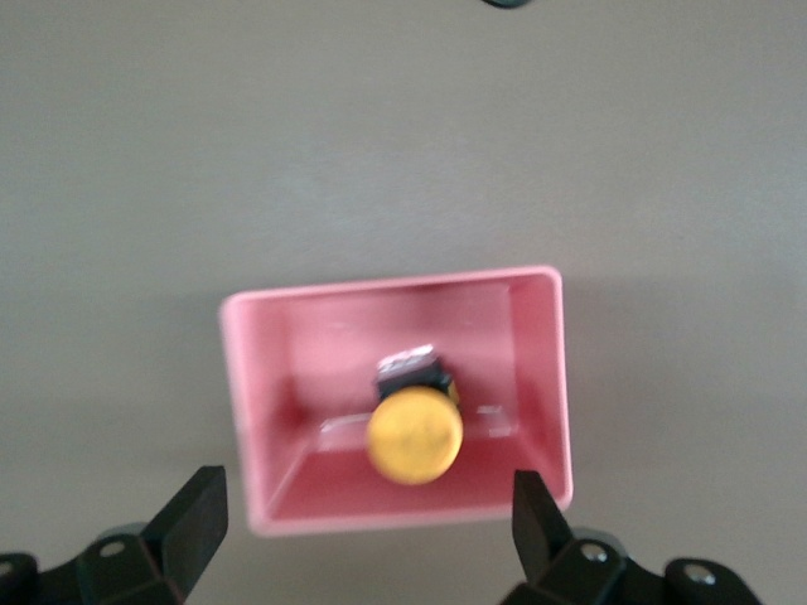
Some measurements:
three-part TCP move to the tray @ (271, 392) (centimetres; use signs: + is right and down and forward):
-6, -1, +8
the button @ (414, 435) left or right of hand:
right
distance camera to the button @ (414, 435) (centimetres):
20
